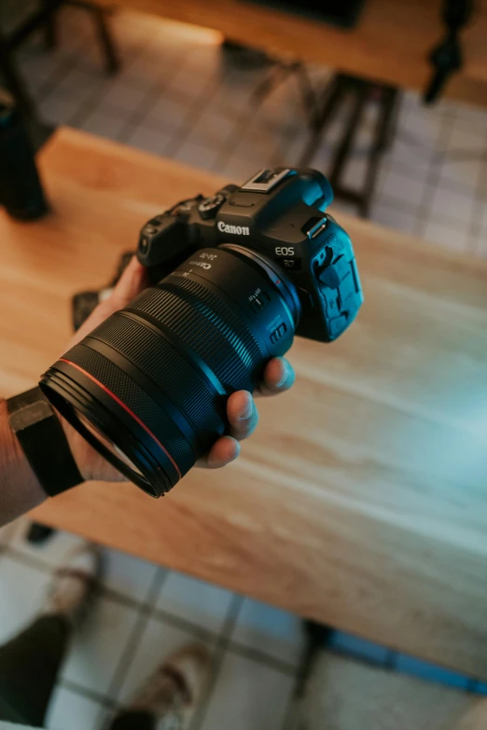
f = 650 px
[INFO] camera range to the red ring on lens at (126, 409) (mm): 322
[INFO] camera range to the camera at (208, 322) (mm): 358
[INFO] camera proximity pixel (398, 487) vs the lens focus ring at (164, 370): lens focus ring at (164, 370)
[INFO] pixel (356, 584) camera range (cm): 40.1
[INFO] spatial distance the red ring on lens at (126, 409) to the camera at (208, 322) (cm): 7.0
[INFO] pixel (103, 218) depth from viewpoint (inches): 20.1
